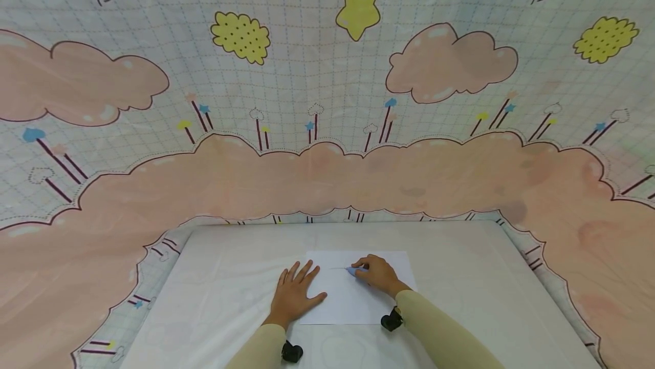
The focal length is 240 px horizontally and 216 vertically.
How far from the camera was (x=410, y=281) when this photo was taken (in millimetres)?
661

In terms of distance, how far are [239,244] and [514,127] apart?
31.39 inches

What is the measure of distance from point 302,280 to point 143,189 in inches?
17.18

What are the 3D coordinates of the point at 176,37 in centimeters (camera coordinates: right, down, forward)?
(-23.4, -24.3, 36.5)

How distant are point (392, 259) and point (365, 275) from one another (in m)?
0.134

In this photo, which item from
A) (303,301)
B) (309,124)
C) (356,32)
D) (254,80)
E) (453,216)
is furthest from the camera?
(453,216)

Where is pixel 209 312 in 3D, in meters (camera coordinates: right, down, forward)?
(-0.302, 0.340, 0.591)

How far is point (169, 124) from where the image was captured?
0.447 meters

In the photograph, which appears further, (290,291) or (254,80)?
(290,291)

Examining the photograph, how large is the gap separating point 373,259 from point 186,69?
57.9 cm

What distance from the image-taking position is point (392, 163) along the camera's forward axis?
1.981 feet

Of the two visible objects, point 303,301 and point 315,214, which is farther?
point 315,214

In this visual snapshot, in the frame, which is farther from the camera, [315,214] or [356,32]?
[315,214]

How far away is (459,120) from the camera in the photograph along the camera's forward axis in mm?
521

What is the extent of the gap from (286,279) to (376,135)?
1.509ft

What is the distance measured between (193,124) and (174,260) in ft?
1.519

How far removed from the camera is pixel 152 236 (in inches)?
24.47

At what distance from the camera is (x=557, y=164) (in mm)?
581

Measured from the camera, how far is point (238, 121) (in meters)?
0.489

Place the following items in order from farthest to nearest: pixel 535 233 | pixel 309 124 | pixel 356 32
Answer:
1. pixel 535 233
2. pixel 309 124
3. pixel 356 32

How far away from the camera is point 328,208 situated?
0.747 metres

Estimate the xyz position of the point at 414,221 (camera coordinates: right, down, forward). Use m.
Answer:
(0.267, 0.135, 0.814)

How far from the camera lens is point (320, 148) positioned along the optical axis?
54.5 centimetres
